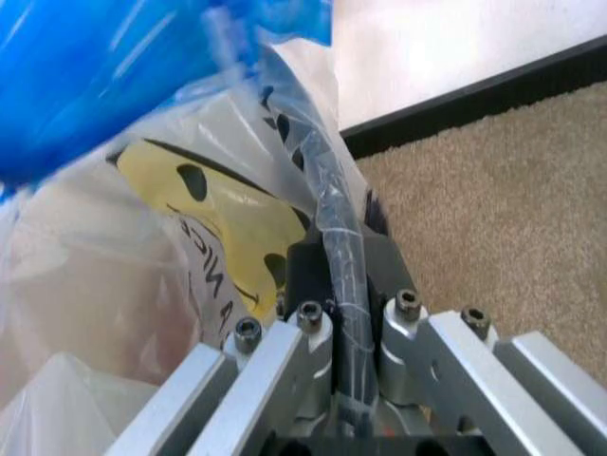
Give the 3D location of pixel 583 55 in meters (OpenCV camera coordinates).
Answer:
(0.341, -0.158, 0.369)

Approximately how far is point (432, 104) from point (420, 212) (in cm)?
11.1

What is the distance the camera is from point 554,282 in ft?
1.08

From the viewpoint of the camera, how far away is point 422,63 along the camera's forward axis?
380mm

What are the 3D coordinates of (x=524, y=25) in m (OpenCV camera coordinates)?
(0.254, -0.175, 0.347)

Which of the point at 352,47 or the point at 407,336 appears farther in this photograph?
the point at 352,47

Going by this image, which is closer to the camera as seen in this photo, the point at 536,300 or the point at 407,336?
the point at 407,336

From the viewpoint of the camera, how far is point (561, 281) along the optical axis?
326 millimetres

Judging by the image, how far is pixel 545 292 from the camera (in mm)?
329

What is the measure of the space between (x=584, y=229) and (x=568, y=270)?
0.139 ft

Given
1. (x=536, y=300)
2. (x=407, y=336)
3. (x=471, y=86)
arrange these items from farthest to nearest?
1. (x=471, y=86)
2. (x=536, y=300)
3. (x=407, y=336)

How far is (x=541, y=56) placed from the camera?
14.61 inches

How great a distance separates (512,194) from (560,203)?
4.7 cm

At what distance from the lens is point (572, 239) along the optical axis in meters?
0.34

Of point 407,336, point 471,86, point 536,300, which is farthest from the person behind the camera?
point 471,86

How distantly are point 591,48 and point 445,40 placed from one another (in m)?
0.17

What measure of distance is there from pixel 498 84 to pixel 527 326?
0.23 meters

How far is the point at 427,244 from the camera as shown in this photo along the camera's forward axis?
0.40m

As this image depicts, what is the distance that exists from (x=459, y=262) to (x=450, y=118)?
6.22 inches

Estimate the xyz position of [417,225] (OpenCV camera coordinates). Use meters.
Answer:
(0.158, -0.005, 0.417)

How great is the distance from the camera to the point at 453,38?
358 millimetres

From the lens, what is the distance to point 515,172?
390 mm
